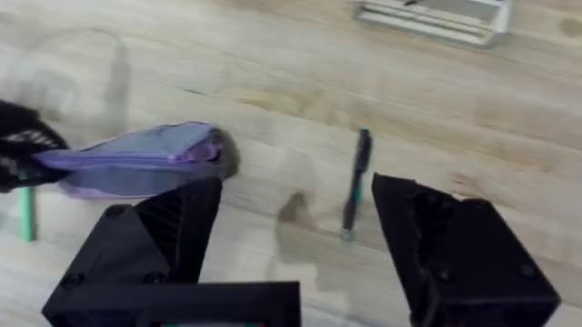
Q: Less than 20 cm from the camera: is that where point [30, 288] is? Write 1 for yes and 0 for no.
A: 0
Q: Farther one, point [181, 166] or the dark pen @ [357, 182]?
A: dark pen @ [357, 182]
Q: How far apart are the dark pen @ [357, 182] and the bag @ [136, 163] in real space, point to point, in cm? Leave out the unit.
A: 25.4
Q: I need to know: is point [473, 153] nearer the camera than the bag @ [136, 163] is? Write 1 for yes and 0 for no.
A: 0
Q: How far is point [483, 150] from where the picture was taken, in cm? Leave out the unit.
A: 41.6
Q: How far away from the viewer does point [501, 30] sit, in cm? Leave out the unit.
A: 39.8
Q: Give the depth of point [361, 121] relative to the camera. (Unit: cm) Leave out the unit.
A: 43.3
